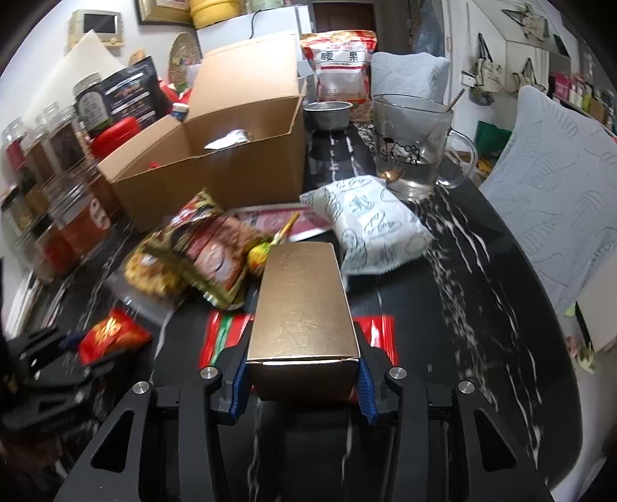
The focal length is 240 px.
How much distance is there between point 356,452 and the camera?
0.339 feet

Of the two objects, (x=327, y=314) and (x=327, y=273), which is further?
(x=327, y=273)

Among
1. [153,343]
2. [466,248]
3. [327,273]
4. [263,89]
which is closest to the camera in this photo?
[327,273]

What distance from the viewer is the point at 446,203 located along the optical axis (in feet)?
0.784

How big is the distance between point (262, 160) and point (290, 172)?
30 mm

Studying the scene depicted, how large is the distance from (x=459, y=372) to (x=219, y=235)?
0.202 metres

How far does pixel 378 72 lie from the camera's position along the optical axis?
644mm

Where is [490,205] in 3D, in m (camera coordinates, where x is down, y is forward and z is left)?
(-0.075, 0.233, -0.243)

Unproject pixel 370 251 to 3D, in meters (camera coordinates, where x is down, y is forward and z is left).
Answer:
(-0.009, 0.165, -0.047)

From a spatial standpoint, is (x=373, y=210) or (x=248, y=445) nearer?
(x=248, y=445)

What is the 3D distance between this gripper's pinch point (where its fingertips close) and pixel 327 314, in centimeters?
2.7

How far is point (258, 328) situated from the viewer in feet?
0.336

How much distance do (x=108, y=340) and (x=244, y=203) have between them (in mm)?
190

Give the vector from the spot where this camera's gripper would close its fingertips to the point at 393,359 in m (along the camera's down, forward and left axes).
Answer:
(0.024, 0.005, -0.056)

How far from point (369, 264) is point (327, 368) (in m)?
0.099

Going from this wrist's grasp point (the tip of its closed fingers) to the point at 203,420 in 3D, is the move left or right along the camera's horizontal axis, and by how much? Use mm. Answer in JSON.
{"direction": "left", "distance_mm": 30}

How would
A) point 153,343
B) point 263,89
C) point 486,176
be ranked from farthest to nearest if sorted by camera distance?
1. point 486,176
2. point 263,89
3. point 153,343

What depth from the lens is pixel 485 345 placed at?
13.0cm

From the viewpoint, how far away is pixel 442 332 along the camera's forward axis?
0.474 ft

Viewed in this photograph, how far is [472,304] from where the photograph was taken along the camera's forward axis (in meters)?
0.153

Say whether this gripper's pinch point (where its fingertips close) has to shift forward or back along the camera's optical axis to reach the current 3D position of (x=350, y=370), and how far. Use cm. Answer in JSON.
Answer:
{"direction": "back", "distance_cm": 4.1}

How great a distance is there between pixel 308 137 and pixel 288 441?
456 mm

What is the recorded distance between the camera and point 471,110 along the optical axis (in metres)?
1.298

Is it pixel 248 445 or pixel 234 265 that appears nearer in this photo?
pixel 248 445

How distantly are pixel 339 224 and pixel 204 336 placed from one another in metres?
0.134

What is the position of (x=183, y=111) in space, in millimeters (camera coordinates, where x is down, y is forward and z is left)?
(-298, 350, 235)

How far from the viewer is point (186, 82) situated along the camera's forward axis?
522mm
